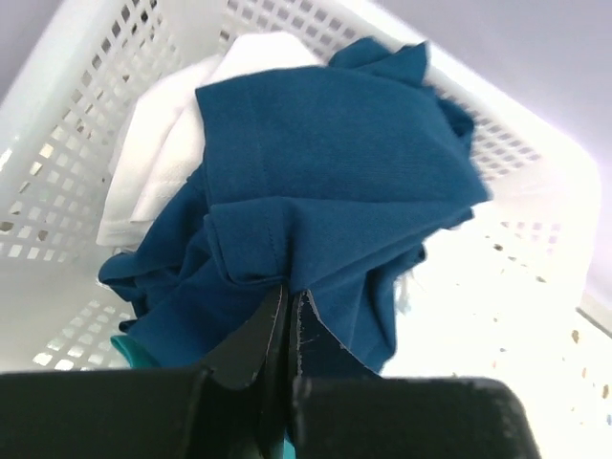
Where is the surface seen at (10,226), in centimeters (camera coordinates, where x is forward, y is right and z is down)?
(17.8, -14.5, -0.3)

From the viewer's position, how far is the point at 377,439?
0.03m

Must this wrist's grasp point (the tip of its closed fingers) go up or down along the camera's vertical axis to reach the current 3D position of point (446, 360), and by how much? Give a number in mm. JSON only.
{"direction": "down", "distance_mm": 97}

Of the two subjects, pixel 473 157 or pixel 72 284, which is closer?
pixel 72 284

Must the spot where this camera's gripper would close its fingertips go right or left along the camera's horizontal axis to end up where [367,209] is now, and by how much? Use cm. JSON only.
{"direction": "right", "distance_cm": 3.2}

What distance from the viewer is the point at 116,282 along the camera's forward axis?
21.2 cm

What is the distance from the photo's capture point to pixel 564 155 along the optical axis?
26.2 centimetres

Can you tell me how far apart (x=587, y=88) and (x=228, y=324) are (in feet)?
0.79

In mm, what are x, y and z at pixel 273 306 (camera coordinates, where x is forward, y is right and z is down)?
(116, -12, 23)

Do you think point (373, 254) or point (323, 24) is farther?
point (323, 24)

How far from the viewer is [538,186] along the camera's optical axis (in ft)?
0.94

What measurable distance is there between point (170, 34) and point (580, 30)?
0.23m

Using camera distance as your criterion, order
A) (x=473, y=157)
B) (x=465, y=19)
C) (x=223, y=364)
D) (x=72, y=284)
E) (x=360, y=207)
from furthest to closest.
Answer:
(x=473, y=157)
(x=72, y=284)
(x=465, y=19)
(x=360, y=207)
(x=223, y=364)

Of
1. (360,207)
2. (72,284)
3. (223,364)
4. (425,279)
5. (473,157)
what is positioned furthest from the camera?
(425,279)

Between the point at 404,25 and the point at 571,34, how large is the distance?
0.09 metres

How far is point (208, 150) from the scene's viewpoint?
0.16 metres

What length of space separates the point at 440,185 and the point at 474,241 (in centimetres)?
20.8

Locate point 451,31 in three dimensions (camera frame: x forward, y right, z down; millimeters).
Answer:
(229, 87, -125)

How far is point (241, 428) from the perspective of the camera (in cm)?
5.2

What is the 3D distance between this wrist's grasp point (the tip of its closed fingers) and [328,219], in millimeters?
33

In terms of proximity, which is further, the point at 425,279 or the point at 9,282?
the point at 425,279

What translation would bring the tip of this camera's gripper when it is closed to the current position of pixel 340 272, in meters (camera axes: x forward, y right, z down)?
(0.012, 0.020, -0.008)

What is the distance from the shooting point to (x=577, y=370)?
401 millimetres

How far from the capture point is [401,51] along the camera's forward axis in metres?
0.21

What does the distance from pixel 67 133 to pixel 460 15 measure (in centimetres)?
22.8

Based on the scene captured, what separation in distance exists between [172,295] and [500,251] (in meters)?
0.33

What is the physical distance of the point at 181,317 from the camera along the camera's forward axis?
171 millimetres
